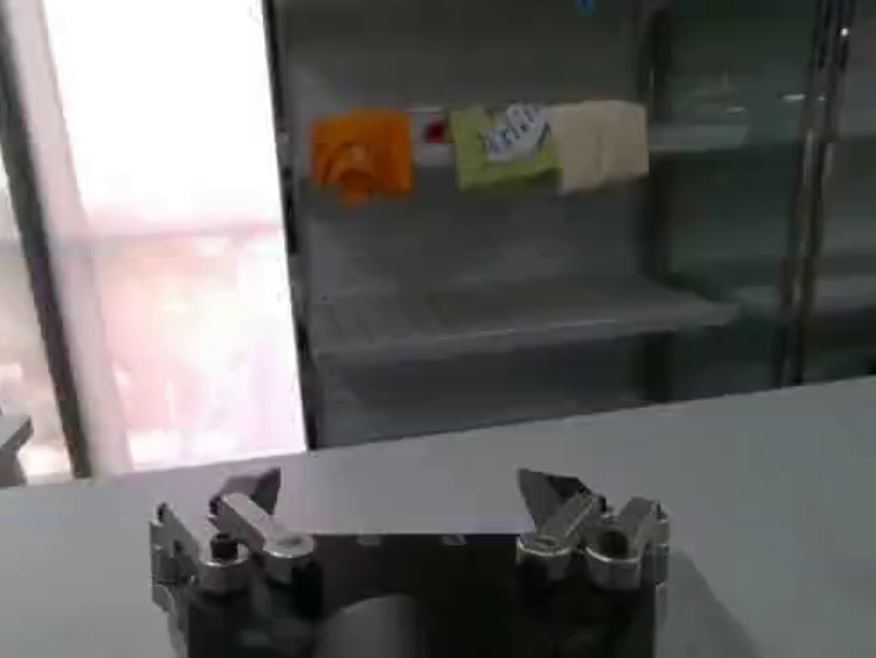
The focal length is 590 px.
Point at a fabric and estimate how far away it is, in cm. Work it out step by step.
Pixel: (360, 154)
Edge pixels: (313, 157), (412, 157)
Span in pixels = 412 - 313 = 99 px
Physical span ≈ 17.7 cm
Depth = focal length * physical span / span in pixels = 590 * 17.7 / 99 = 105.5 cm
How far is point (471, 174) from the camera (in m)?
1.08
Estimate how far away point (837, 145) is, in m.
1.59
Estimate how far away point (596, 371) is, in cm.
161.7
